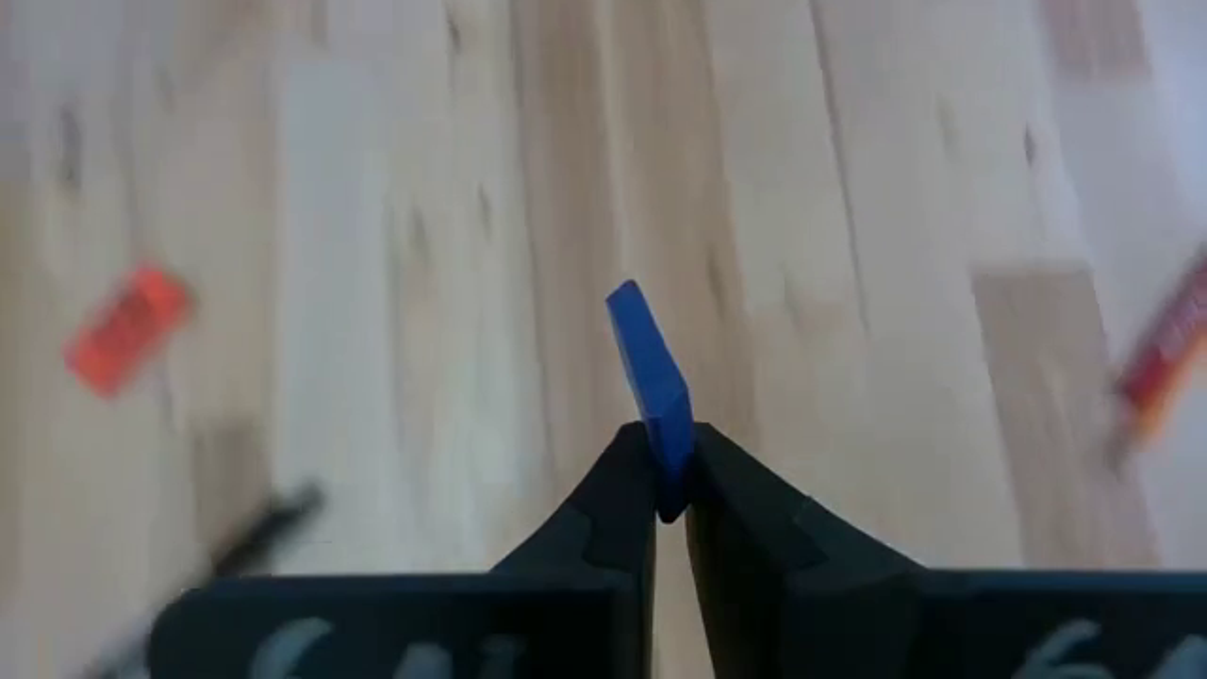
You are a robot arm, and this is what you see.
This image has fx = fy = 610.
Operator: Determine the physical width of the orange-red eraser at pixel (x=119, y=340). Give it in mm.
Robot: 23 mm.
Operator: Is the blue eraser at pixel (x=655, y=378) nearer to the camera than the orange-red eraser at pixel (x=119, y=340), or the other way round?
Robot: The blue eraser.
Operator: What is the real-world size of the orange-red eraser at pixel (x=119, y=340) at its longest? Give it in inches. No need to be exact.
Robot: 2 in.
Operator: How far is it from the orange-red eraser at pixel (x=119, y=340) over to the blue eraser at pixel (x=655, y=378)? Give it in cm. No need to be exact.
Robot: 22 cm.
